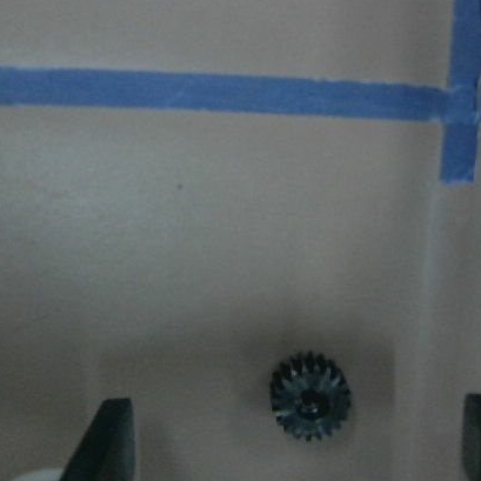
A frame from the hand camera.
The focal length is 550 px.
**Question:** How wide does the small black bearing gear measure in m?
**Answer:** around 0.023 m

